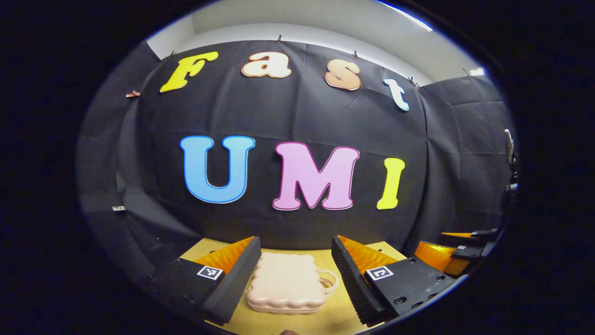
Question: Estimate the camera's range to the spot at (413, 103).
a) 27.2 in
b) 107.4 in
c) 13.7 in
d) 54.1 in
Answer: a

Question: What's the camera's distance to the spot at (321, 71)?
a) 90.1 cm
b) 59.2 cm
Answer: b

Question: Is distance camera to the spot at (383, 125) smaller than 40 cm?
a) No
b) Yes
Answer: a

